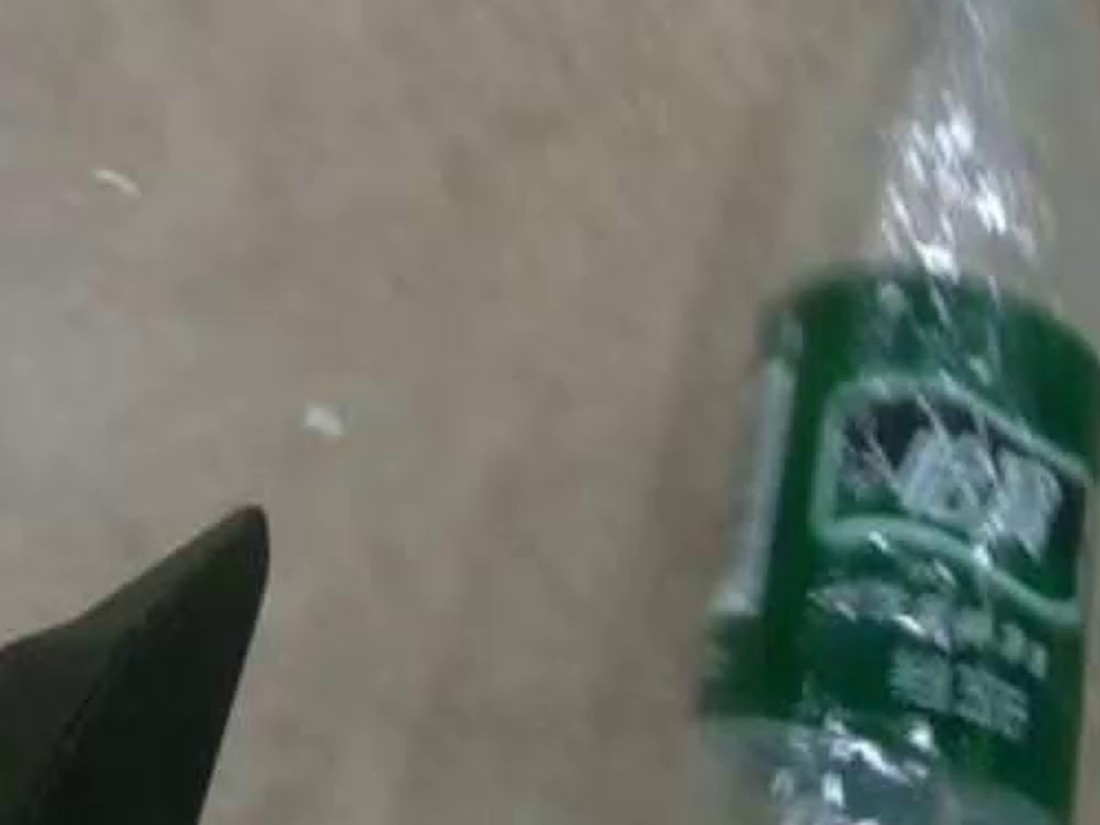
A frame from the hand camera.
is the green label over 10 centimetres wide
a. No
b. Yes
a.
